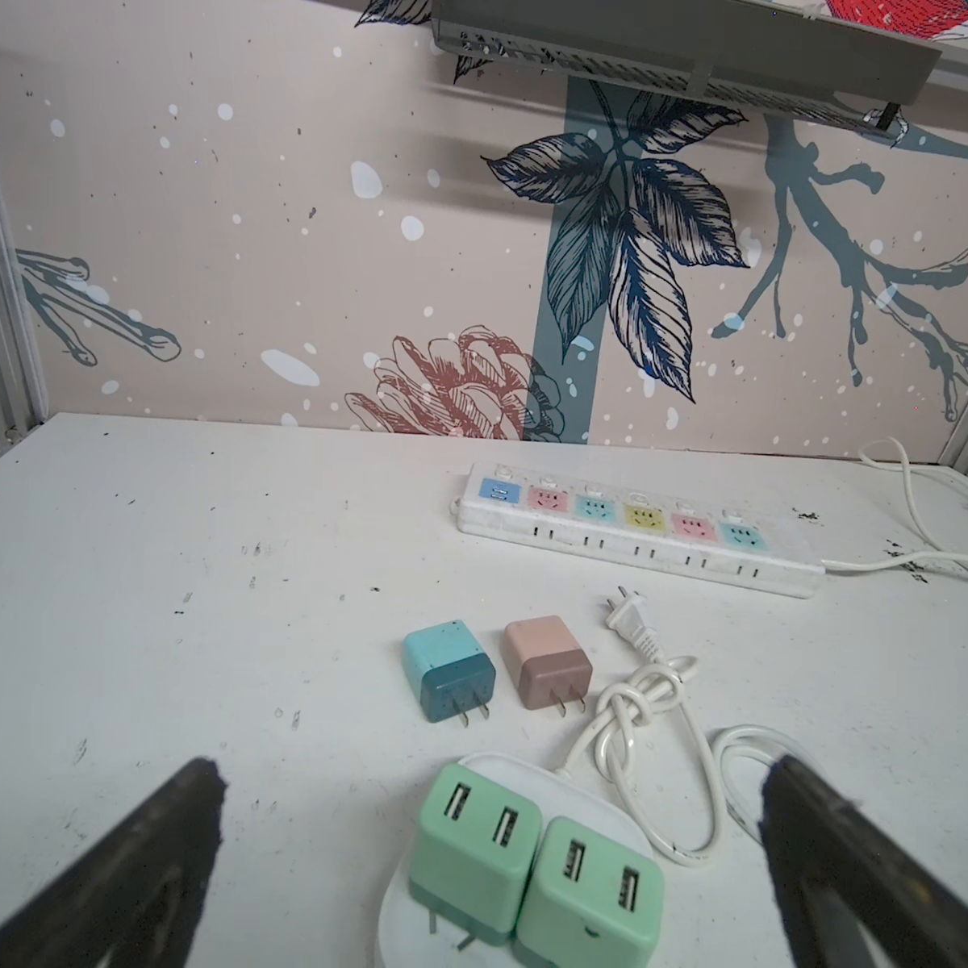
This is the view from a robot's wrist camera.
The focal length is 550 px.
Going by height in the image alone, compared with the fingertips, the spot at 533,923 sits lower.
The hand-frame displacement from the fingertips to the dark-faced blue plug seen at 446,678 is 2.0 centimeters to the left, 14.0 centimeters down and 15.8 centimeters forward.
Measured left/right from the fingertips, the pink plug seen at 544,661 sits 3.5 centimeters to the right.
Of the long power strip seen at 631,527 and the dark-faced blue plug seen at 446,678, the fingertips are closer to the dark-faced blue plug.
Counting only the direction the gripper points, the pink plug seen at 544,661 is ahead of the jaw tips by 17.5 centimeters.
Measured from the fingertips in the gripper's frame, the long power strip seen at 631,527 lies 12.3 centimeters to the right, 15.3 centimeters down and 32.3 centimeters forward.
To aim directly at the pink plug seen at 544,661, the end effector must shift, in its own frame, down.
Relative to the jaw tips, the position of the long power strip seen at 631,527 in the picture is higher.
